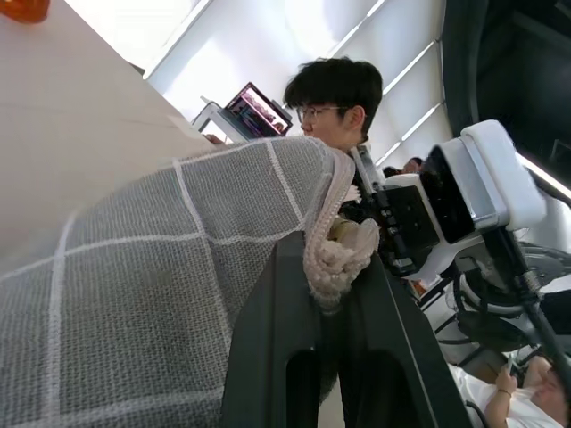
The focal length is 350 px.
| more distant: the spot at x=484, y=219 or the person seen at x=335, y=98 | the person seen at x=335, y=98 |
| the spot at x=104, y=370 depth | 0.08 m |
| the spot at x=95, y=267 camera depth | 0.10 m |
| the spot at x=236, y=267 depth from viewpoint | 0.10 m |
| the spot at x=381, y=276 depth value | 0.07 m |
